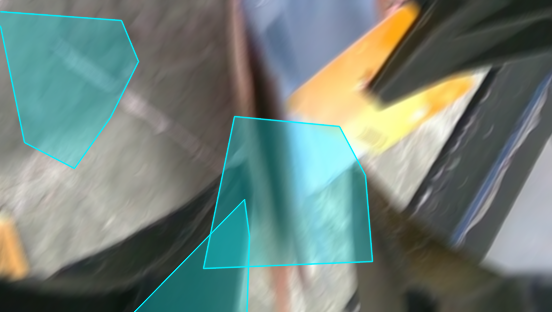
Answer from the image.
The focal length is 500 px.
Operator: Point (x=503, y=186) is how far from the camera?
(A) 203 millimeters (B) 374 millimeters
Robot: (B)
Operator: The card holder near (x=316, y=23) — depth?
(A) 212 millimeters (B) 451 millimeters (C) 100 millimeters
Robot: (A)
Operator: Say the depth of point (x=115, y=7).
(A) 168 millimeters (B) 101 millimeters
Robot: (A)
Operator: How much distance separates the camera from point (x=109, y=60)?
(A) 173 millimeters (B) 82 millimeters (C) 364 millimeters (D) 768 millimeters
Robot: (A)
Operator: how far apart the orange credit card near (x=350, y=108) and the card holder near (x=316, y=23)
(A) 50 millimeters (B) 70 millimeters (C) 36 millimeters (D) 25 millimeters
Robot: (A)
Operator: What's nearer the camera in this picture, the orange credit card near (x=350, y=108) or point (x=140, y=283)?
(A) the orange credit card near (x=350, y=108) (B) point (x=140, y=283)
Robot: (B)
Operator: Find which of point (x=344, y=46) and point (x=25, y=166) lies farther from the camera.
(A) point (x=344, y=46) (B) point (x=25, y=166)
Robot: (A)
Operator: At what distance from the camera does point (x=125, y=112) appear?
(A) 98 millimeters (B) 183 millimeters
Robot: (B)
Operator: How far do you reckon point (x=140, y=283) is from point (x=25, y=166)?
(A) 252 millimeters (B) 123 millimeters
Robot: (B)
